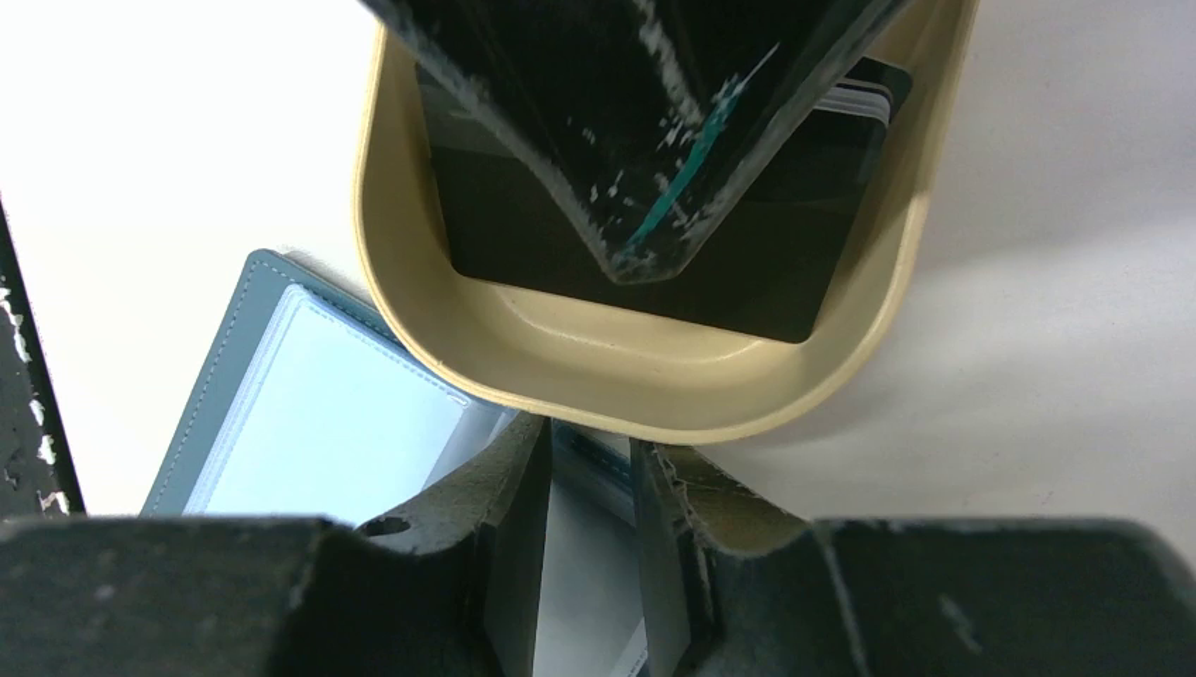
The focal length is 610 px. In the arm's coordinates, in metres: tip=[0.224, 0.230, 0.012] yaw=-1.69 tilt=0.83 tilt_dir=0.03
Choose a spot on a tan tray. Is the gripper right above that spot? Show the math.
Tan tray: at (636, 374)
Where the gripper would land: (592, 405)
Gap right in the image ≈ 0.012 m
Gap up in the image ≈ 0.009 m
Image right, in the arm's axes = (cos(yaw), sin(yaw)) = (cos(-1.69), sin(-1.69)) = (-0.119, -0.993)
Image up, in the arm's axes = (-sin(yaw), cos(yaw)) = (0.993, -0.119)
Move = gap right · image right + gap up · image up = 0.012 · (-0.119, -0.993) + 0.009 · (0.993, -0.119) = (0.008, -0.013) m
Goal = tip + move = (0.224, 0.230) + (0.008, -0.013) = (0.232, 0.217) m
Length of the move = √(0.008² + (-0.013)²) = 0.015 m
Lined up (within 0.02 m)? 0.015 < 0.02, so yes
